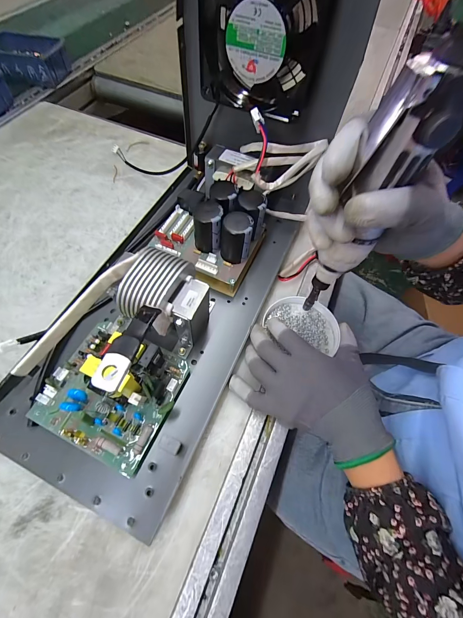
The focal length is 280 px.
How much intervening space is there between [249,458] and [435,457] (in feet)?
0.609

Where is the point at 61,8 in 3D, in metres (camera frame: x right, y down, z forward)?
(-0.517, -0.911, 0.823)

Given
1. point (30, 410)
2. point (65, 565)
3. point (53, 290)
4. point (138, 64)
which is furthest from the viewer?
point (138, 64)

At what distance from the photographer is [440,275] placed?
0.284 m

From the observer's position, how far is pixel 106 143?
487 millimetres

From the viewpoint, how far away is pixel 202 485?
25.6cm

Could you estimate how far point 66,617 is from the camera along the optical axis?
0.681 ft

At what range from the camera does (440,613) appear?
215mm

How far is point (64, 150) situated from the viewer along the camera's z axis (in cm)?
47.2

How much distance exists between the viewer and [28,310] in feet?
1.068

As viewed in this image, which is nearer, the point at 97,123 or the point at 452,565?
the point at 452,565

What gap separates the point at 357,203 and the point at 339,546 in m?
0.401

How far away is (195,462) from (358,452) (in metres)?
0.150

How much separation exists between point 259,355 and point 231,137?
0.316 m

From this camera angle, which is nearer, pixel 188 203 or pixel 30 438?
pixel 30 438

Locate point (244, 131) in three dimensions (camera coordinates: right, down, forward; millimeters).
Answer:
(18, -250, 393)

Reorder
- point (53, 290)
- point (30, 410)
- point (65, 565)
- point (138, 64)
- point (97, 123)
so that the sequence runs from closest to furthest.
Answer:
point (65, 565) → point (30, 410) → point (53, 290) → point (97, 123) → point (138, 64)

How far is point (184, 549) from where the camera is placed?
233mm

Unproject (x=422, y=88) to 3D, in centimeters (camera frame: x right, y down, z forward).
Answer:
(9.4, -10.9, 14.2)

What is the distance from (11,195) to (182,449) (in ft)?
1.477

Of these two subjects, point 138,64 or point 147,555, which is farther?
point 138,64

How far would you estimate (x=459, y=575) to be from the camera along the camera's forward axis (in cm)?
22.6

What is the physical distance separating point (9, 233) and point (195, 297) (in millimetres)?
314
